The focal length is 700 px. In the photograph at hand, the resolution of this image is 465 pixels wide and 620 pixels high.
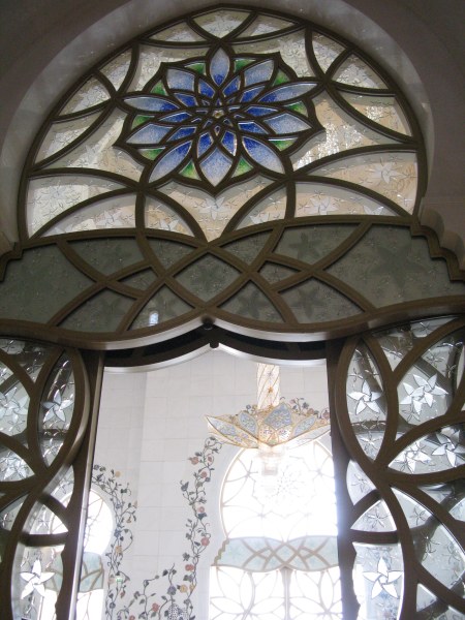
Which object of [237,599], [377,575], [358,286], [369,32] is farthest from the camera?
[237,599]

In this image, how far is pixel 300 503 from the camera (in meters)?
8.34

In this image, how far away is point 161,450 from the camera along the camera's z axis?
841 centimetres

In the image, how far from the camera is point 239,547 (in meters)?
7.97

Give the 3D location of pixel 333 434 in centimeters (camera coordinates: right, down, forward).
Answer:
(45, 55, 312)

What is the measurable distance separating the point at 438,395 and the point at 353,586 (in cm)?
90

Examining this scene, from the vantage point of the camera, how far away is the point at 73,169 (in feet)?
13.3

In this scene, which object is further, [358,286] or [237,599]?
[237,599]

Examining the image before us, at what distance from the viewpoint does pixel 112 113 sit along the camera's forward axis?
14.1 ft

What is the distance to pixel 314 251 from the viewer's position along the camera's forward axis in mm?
3506

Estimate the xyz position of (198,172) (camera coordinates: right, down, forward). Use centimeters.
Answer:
(-19, -78, 396)

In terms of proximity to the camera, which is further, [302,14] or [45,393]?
[302,14]

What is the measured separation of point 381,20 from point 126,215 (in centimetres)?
185

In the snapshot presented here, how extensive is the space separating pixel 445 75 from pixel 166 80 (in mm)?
1683

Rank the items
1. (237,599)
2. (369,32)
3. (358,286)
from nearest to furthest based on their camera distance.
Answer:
1. (358,286)
2. (369,32)
3. (237,599)

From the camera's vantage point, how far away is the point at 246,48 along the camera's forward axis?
4457 mm

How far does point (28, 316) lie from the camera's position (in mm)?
3512

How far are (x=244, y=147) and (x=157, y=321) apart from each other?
1.25 meters

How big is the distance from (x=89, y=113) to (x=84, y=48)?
451mm

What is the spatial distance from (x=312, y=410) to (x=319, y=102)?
16.7 ft

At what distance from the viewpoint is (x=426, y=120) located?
3.75 m

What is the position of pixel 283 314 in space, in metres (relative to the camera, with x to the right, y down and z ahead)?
(0.24, 0.02, 3.30)
